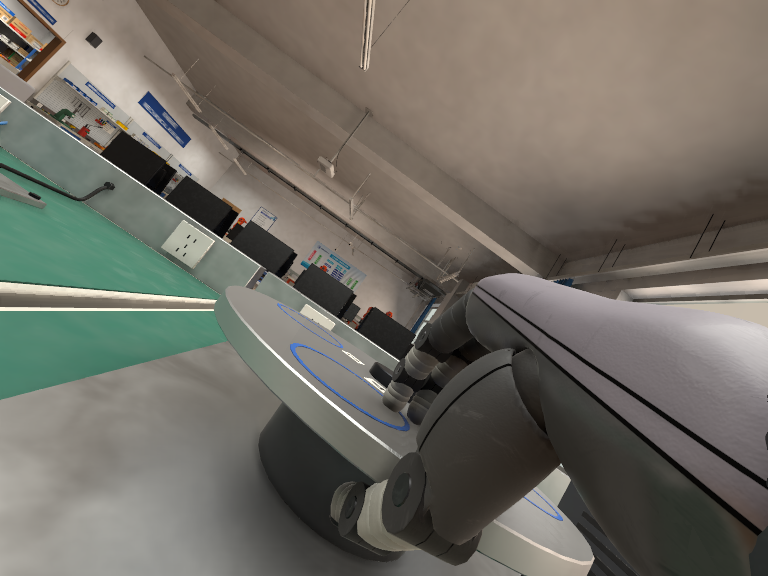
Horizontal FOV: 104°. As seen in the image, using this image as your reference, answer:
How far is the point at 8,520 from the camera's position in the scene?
9.4 centimetres

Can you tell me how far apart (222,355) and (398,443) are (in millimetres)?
275

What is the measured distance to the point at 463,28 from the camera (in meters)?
2.885

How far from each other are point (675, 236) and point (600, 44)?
2396mm

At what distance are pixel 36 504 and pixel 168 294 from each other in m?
0.386

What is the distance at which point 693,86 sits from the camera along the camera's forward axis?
7.418 ft

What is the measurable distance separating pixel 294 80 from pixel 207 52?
3.285m

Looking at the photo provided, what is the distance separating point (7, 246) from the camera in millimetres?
270

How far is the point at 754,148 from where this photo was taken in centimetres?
236.2

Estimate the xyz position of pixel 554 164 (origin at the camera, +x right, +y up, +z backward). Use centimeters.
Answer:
(205.1, 148.5, -361.1)

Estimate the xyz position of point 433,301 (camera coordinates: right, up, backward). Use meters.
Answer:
(1.802, -0.491, -10.928)

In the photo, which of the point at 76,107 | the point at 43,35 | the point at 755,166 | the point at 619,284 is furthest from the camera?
the point at 43,35

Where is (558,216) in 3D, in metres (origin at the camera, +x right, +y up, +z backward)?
(2.526, 1.035, -4.345)

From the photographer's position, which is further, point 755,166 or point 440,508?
point 755,166

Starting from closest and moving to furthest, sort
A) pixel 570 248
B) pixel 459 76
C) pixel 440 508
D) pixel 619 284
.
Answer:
pixel 440 508, pixel 459 76, pixel 619 284, pixel 570 248

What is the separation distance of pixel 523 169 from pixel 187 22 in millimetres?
5808

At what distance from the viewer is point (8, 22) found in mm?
7102

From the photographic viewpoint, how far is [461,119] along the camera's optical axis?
3.864m

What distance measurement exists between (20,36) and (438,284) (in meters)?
12.399

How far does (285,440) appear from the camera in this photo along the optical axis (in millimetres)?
196

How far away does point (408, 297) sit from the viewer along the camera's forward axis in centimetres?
1305.1

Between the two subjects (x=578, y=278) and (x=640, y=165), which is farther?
(x=578, y=278)

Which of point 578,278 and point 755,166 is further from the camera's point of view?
point 578,278
